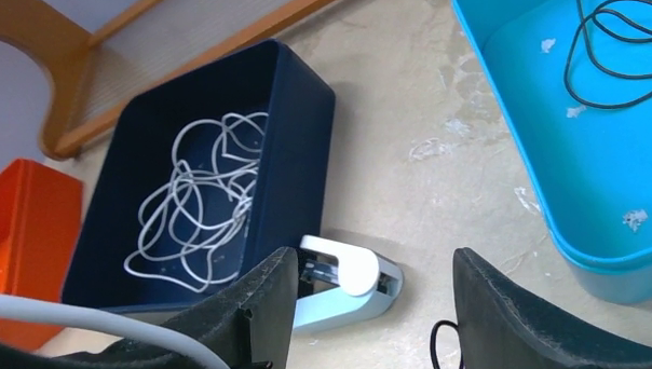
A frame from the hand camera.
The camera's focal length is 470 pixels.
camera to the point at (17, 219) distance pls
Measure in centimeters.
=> From the viewpoint of this photo, the point at (17, 219) is 46.0 cm away.
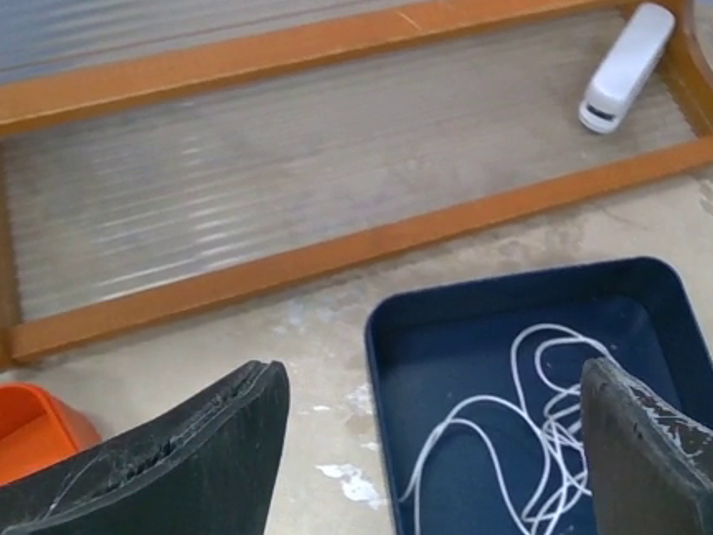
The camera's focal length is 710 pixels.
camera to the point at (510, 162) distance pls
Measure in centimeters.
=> From the viewpoint of this photo, the point at (510, 162) is 49.0 cm away.
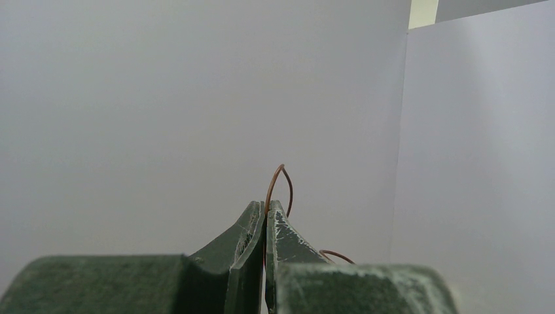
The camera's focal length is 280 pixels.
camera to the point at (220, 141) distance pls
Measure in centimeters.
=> From the viewpoint of this photo, the point at (220, 141) is 60.2 cm away.
